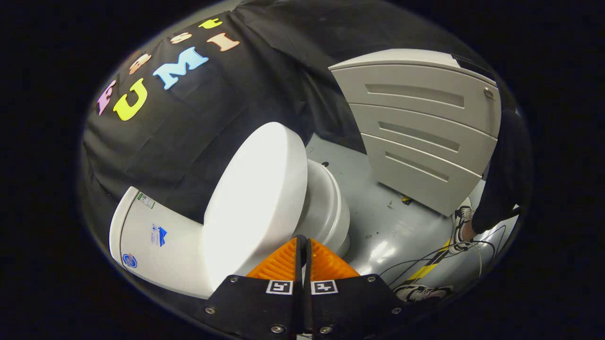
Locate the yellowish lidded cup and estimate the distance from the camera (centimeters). no yellowish lidded cup in this image
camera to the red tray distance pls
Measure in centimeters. red tray not visible
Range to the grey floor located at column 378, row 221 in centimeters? 48.5
